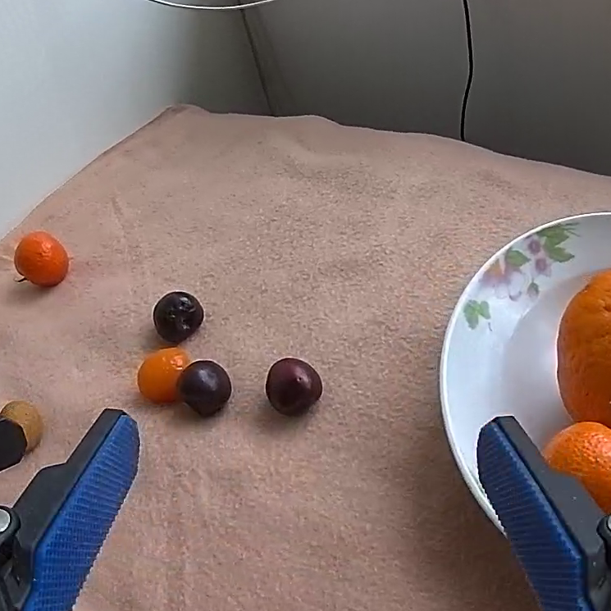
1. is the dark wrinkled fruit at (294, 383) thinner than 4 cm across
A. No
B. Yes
B. Yes
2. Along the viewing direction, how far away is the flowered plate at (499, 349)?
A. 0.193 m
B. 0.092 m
A. 0.193 m
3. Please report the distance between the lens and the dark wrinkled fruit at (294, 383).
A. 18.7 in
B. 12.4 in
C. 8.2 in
C. 8.2 in
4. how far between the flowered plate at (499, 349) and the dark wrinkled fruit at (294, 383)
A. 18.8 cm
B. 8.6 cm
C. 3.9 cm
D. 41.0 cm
B. 8.6 cm
